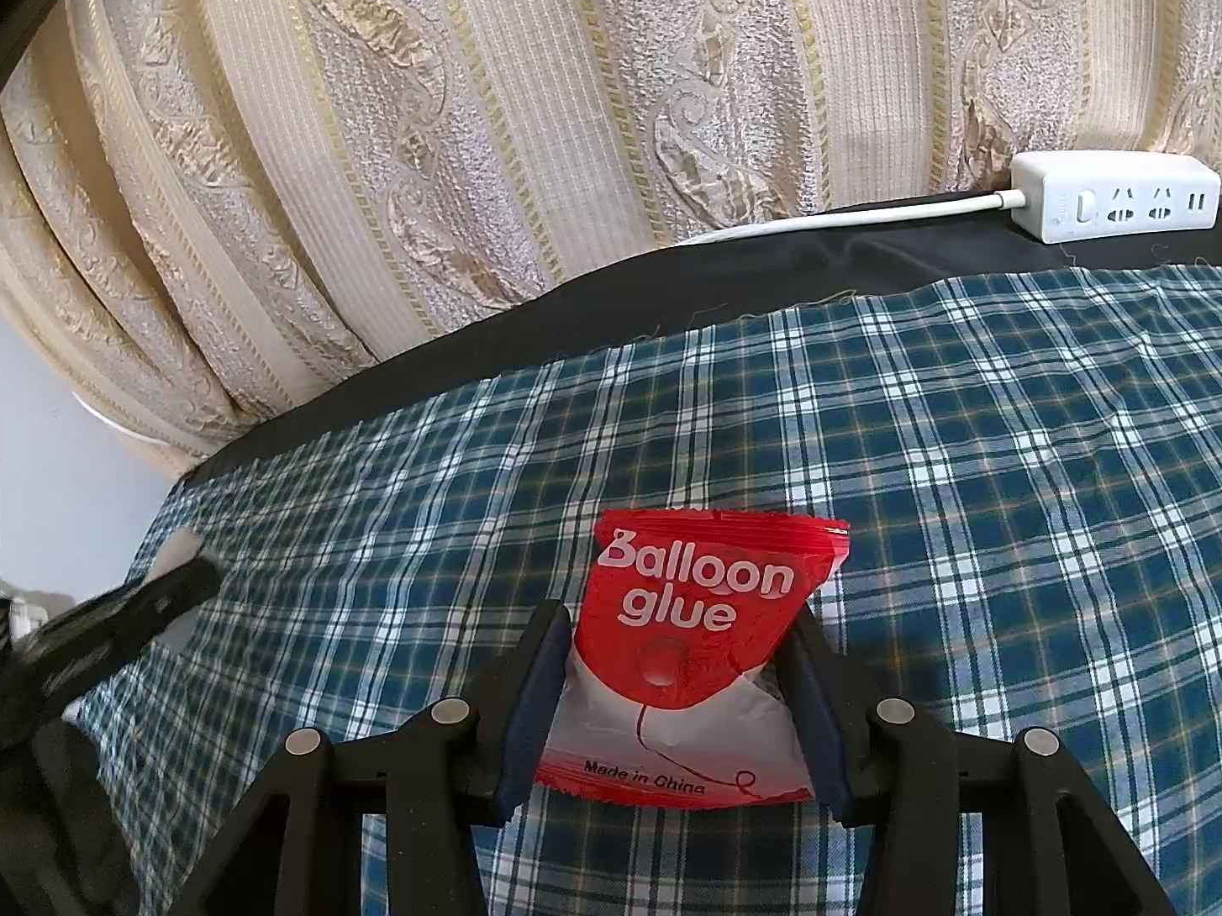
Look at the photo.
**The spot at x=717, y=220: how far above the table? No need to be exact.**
Approximately 21 millimetres

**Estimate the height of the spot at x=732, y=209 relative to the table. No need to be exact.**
Approximately 25 millimetres

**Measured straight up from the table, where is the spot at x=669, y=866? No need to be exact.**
Approximately 0 millimetres

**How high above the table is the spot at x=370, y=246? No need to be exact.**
Approximately 86 millimetres

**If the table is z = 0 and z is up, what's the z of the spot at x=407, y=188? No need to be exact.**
Approximately 107 millimetres

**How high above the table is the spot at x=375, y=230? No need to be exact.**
Approximately 94 millimetres

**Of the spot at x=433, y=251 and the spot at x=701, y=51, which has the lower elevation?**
The spot at x=433, y=251

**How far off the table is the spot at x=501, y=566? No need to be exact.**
Approximately 0 millimetres

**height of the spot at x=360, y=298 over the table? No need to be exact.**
Approximately 57 millimetres

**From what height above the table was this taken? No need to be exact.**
Approximately 124 millimetres

